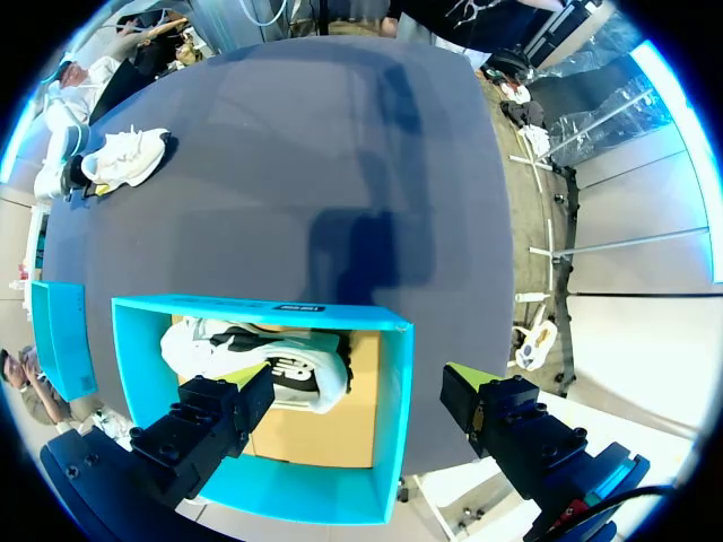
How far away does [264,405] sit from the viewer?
9.2 centimetres

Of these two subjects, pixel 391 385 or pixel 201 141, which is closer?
pixel 391 385

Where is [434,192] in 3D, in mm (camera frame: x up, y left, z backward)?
(135, -120, -355)

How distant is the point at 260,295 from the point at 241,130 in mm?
305

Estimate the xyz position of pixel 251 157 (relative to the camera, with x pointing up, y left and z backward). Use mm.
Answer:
(202, 184, -340)

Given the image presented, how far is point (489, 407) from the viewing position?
60 millimetres

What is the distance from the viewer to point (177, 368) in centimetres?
25.3

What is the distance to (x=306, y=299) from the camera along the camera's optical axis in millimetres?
337

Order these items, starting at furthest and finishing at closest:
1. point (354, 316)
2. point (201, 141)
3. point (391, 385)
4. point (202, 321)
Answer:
point (201, 141), point (202, 321), point (391, 385), point (354, 316)

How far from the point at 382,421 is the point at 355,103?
1.709ft

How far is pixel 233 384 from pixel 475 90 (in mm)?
634

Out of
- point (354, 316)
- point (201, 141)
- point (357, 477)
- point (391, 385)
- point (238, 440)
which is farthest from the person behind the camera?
point (201, 141)

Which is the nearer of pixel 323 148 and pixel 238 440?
pixel 238 440

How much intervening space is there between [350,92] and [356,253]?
317 mm

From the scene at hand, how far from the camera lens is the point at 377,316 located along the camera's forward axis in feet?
0.75

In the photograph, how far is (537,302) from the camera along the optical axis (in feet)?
3.77

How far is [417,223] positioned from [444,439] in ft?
1.27

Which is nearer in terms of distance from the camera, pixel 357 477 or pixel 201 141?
pixel 357 477

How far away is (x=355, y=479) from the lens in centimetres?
29.1

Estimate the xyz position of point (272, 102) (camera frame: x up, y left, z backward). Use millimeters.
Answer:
(333, 166, -346)

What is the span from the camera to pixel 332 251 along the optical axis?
1.121 feet

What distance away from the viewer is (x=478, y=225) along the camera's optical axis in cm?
35.8

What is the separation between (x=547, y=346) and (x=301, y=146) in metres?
1.51
